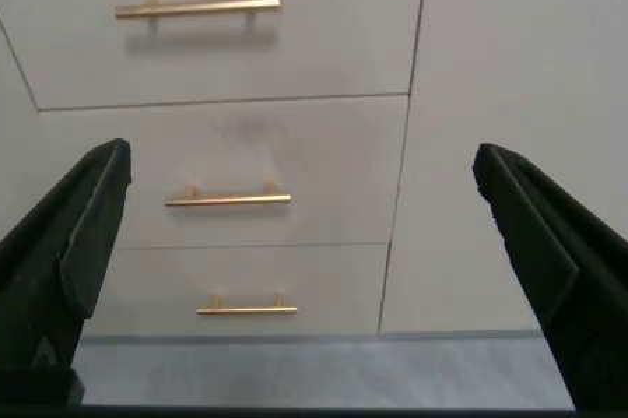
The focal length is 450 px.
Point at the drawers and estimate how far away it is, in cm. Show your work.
Position in the image: (218, 62)
Edge pixels: (0, 11), (414, 11)
Size in the image = 414 - 0 = 414 px
Actual size ~ 37.4 cm
Depth = focal length * actual size / size in the image = 450 * 37.4 / 414 = 40.7 cm
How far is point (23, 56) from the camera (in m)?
0.438
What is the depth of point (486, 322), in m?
0.671
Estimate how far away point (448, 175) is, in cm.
50.4
